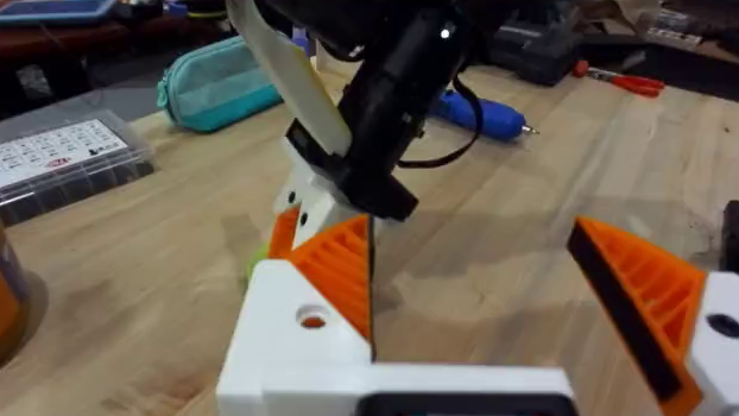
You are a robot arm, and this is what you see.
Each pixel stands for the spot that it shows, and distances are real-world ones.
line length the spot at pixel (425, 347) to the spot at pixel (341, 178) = 15.9 cm
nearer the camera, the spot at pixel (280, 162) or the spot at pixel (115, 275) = the spot at pixel (115, 275)
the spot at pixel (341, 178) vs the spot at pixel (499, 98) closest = the spot at pixel (341, 178)
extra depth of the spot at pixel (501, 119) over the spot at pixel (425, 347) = 25.3 cm
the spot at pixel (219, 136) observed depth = 59.2 cm
